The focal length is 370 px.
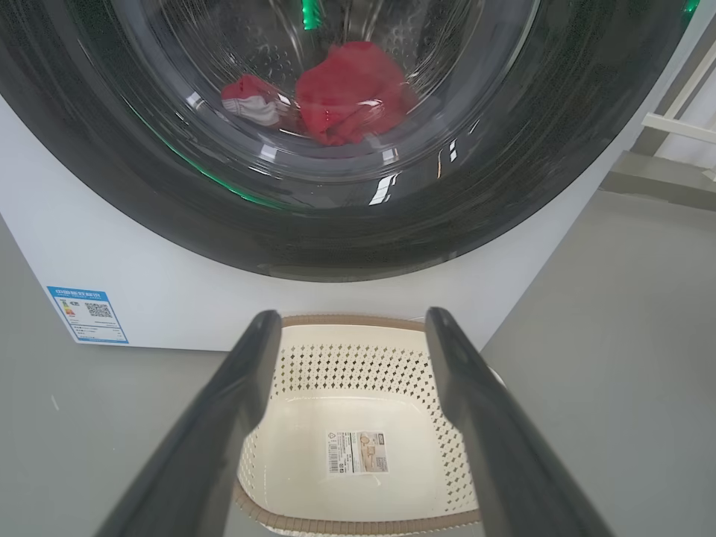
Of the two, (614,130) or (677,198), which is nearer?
(614,130)

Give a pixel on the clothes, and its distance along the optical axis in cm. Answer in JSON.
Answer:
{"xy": [353, 93], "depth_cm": 38.6}

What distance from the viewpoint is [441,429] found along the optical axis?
19.98 inches

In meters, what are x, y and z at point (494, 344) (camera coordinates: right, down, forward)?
(0.258, 0.146, 0.680)

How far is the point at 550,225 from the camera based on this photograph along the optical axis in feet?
1.362

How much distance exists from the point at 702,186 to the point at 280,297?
5.563 feet

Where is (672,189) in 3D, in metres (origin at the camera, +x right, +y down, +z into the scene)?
(1.158, -0.291, 1.333)

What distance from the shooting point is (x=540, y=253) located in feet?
1.451

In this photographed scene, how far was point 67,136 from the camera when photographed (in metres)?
0.278

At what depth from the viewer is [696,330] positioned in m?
0.832

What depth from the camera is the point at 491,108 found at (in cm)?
31.7

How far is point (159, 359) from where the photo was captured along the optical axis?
0.533 metres

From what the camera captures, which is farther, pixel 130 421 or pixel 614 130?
pixel 130 421

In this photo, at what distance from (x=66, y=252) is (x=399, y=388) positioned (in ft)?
1.524

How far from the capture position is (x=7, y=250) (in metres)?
0.614

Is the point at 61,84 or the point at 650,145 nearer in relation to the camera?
the point at 61,84

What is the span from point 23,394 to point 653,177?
1.827m

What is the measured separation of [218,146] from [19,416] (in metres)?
0.448
